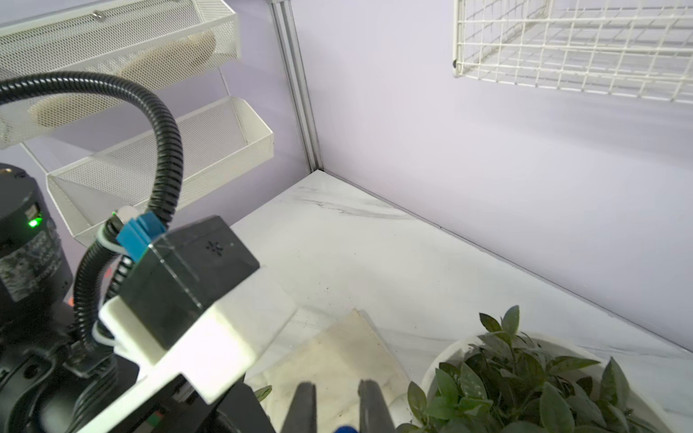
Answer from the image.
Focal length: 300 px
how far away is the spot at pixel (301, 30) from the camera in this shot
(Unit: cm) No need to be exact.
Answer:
I'd estimate 62 cm.
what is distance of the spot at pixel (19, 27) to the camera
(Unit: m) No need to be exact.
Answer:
Roughly 0.38 m from the viewpoint.
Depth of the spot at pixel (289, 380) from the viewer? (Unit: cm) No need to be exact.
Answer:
The depth is 39 cm.
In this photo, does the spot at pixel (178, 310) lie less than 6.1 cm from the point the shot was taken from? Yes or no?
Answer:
no
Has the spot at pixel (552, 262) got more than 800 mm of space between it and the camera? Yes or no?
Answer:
no
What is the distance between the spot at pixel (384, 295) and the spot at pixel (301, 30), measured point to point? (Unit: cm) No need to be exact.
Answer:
51 cm or so.
